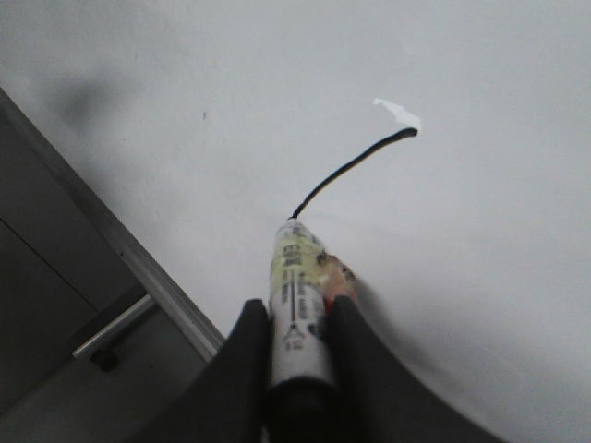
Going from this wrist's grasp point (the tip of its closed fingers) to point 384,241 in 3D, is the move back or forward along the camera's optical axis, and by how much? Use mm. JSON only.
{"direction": "forward", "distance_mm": 59}

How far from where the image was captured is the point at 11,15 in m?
0.48

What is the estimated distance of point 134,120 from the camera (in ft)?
1.02

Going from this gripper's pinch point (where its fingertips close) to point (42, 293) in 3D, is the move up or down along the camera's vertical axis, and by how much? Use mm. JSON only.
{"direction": "down", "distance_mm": 163}

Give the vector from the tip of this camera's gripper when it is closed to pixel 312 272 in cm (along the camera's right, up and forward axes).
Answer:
(0.3, 1.4, 1.4)

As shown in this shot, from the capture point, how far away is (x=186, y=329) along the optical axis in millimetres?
264

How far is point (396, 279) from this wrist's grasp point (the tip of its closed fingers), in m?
0.07

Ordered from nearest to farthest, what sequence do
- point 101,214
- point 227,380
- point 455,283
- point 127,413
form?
1. point 227,380
2. point 455,283
3. point 101,214
4. point 127,413

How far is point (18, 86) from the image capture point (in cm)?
47.1

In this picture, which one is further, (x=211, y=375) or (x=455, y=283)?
(x=455, y=283)

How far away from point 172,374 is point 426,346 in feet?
3.95

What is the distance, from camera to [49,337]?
3.923 ft

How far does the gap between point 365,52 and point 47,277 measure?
44.11 inches

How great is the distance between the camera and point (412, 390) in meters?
0.07

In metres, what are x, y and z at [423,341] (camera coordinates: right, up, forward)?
(0.046, -0.048, 0.167)

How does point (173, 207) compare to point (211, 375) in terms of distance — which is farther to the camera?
point (173, 207)

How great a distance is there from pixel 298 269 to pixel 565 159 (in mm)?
84

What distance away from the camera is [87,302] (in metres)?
1.21

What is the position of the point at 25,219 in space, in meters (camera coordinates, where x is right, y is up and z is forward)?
(-0.572, -0.015, 0.953)

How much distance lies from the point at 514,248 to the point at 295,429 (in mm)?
96

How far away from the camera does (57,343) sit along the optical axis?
1227mm

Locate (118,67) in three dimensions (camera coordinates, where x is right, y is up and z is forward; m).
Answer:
(-0.130, 0.104, 0.329)

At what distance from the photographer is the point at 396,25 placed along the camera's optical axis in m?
0.17

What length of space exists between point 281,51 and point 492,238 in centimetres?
12.7

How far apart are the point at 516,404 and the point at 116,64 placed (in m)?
0.32

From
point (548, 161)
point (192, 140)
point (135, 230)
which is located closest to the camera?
point (548, 161)

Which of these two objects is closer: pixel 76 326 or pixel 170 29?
pixel 170 29
